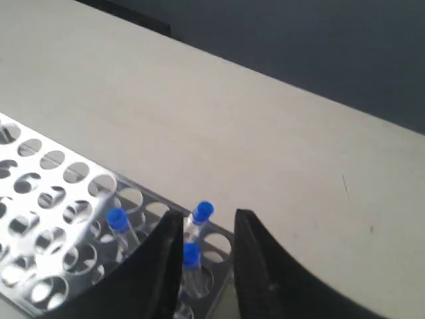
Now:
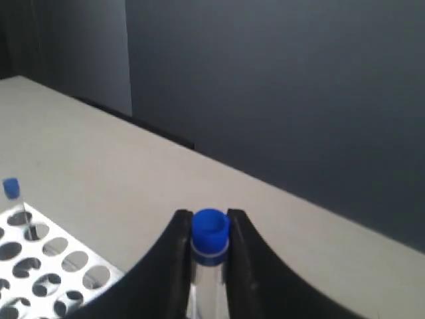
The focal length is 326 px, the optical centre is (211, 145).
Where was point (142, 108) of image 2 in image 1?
out of view
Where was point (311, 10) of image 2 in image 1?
out of view
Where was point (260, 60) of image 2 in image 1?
out of view
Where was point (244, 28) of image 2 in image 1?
out of view
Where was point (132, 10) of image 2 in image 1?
out of view
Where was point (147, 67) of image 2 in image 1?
out of view
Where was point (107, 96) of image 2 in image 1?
out of view
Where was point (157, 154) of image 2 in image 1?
[127, 43]
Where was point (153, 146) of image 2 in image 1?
[122, 34]
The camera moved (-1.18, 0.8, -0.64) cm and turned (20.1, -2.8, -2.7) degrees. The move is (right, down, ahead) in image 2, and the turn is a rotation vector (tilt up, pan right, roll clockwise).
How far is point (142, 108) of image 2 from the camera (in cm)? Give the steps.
Same point in image 1: out of view, so can't triangulate
Depth by eye: about 114.1 cm
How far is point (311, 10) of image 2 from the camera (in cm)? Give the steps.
Same point in image 1: out of view, so can't triangulate
Depth by eye: about 65.7 cm
